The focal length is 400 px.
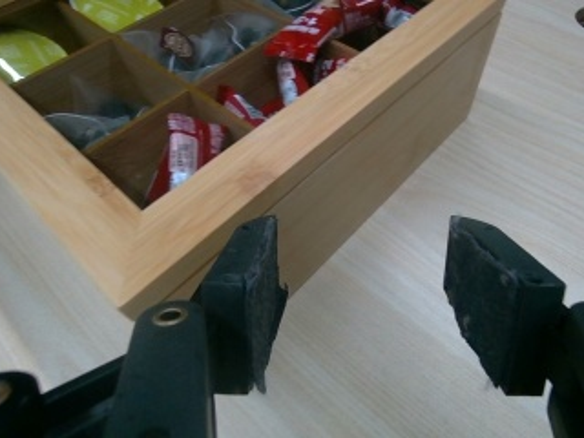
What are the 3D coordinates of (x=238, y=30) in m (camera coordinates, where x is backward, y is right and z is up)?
(-0.221, -0.029, 0.104)

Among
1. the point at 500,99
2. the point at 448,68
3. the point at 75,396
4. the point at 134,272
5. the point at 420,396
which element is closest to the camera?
the point at 75,396

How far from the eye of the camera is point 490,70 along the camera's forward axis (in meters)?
0.29

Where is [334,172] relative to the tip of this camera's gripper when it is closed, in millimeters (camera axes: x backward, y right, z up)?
(-53, -1, 26)

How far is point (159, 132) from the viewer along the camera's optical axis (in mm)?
188

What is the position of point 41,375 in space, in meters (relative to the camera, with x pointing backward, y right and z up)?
(-0.196, -0.117, -0.073)

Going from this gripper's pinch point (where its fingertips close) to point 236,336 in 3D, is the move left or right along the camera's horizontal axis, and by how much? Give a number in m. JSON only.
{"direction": "left", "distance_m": 0.029}

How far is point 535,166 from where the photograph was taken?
0.767 ft

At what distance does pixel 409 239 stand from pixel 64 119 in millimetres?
185

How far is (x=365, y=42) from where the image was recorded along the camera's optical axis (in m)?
0.23

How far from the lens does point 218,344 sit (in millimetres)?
74

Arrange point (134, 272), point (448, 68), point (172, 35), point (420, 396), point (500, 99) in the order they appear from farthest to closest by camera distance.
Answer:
1. point (500, 99)
2. point (172, 35)
3. point (448, 68)
4. point (420, 396)
5. point (134, 272)

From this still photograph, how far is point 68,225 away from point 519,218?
0.22 meters

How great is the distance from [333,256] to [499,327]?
5.61 inches

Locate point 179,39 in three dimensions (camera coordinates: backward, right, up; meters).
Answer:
(-0.222, -0.061, 0.098)

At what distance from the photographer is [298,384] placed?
180mm

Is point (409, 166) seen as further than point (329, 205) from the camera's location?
Yes

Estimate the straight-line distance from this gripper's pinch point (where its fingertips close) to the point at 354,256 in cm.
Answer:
10.4

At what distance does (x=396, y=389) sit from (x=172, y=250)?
117mm

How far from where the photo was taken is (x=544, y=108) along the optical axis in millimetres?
261

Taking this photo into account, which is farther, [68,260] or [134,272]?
[68,260]

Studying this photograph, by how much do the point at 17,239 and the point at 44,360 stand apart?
0.267ft

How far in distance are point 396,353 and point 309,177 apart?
9.4 centimetres

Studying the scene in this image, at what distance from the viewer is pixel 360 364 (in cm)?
18.1

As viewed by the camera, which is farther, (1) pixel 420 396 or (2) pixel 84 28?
(2) pixel 84 28

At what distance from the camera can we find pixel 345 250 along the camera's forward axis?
0.21 metres

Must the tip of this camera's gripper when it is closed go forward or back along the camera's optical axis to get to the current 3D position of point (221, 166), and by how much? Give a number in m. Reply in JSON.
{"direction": "forward", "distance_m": 0.028}
